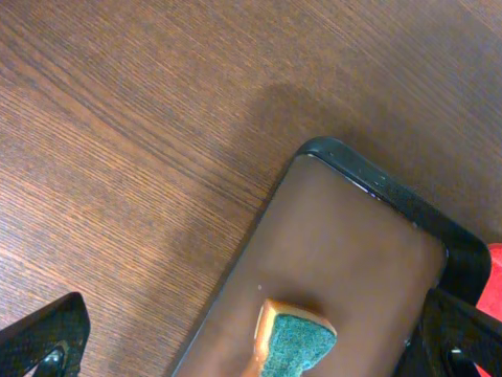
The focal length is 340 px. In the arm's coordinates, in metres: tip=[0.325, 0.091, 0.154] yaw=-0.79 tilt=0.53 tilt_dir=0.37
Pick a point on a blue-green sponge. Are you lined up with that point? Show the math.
Blue-green sponge: pixel (301, 339)
Going straight down, the gripper lands at: (205, 240)
Error right in the picture ~ 0.066 m
Error up in the picture ~ -0.068 m
Picture right, in the arm's axes = (cos(yaw), sin(yaw)) = (cos(-0.79), sin(-0.79)) = (0.704, -0.710)
Picture up, in the arm's axes = (-sin(yaw), cos(yaw)) = (0.710, 0.704)
Move = error right * picture right + error up * picture up = 0.066 * (0.704, -0.710) + (-0.068) * (0.710, 0.704) = (-0.002, -0.095) m
Target = tip + move = (0.325, 0.091) + (-0.002, -0.095) = (0.323, -0.004) m
Length of the move = sqrt((-0.002)**2 + (-0.095)**2) = 0.095 m
Lined up (within 0.02 m)? 0.095 >= 0.02, so no
